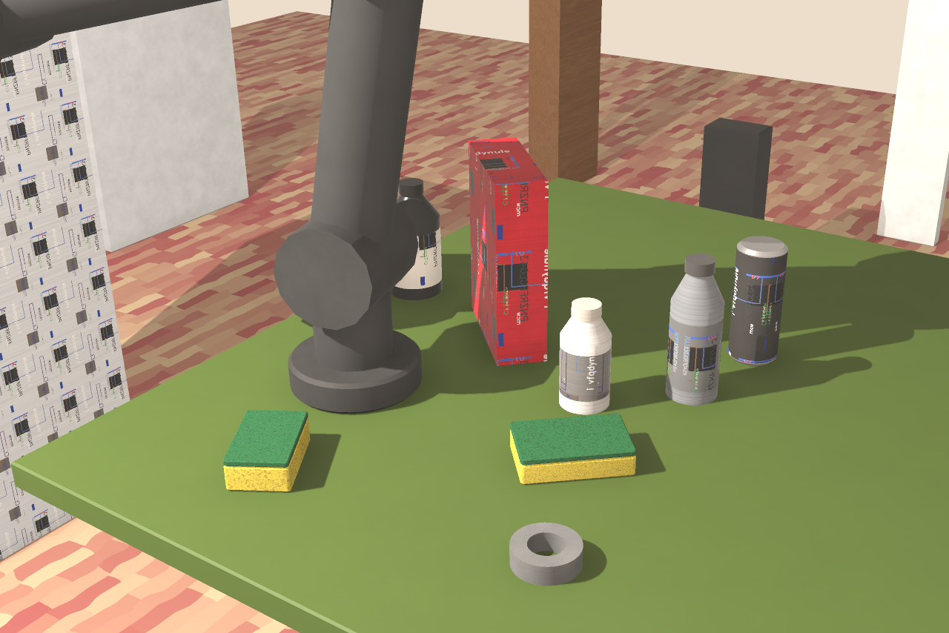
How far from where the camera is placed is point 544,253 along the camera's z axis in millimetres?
1257

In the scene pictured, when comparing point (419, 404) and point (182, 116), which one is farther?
point (182, 116)

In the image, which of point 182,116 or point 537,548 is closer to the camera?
point 537,548

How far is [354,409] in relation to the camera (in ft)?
3.98

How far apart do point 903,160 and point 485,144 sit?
8.887ft

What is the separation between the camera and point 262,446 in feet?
3.61

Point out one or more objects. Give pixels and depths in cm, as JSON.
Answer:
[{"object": "box", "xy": [508, 250], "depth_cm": 124.8}, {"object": "bottle", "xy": [695, 334], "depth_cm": 118.6}]

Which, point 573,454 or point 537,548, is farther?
point 573,454

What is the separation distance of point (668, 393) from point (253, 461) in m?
0.43

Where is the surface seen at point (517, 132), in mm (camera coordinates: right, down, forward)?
(176, -762, 4922)

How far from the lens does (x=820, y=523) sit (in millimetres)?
1033

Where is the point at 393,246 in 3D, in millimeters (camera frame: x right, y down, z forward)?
(-82, -70, 1195)

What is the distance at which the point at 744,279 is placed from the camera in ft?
4.13

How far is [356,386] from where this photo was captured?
1.20 m

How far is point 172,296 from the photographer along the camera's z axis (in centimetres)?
350.2

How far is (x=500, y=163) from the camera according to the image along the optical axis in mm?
1276

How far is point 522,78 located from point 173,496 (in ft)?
15.83

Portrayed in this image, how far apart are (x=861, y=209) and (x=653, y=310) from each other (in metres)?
2.86
